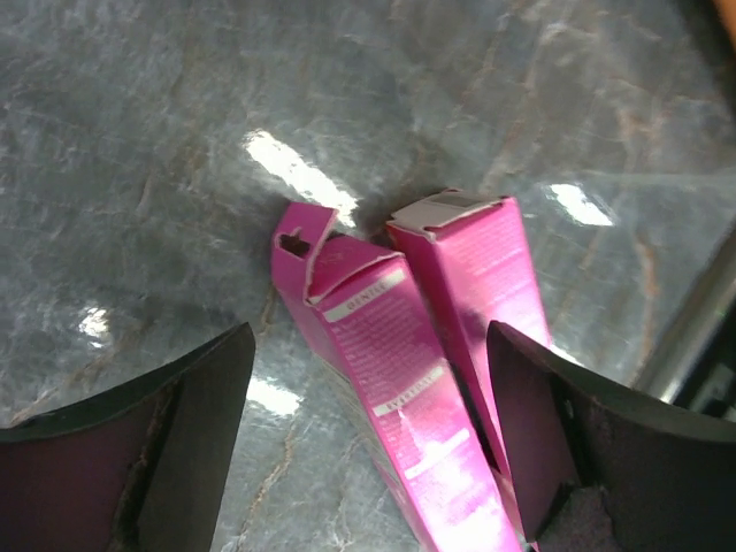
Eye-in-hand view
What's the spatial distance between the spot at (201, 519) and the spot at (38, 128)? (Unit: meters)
About 0.111 meters
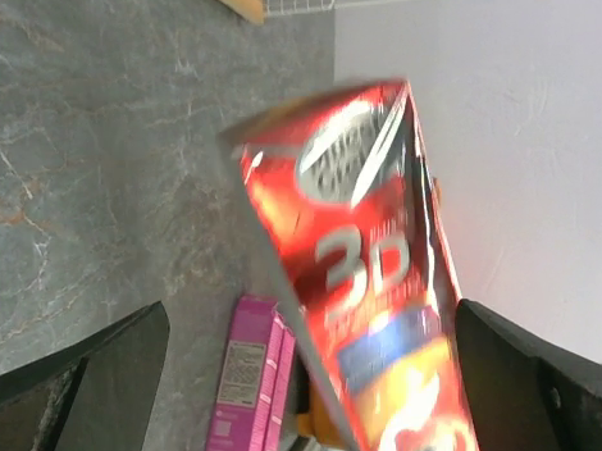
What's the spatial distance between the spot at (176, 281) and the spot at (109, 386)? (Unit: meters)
About 0.257 meters
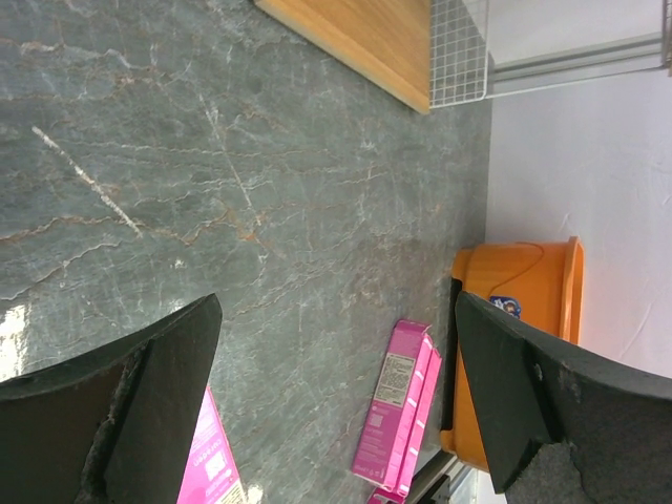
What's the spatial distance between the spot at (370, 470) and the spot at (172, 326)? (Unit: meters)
About 0.360 meters
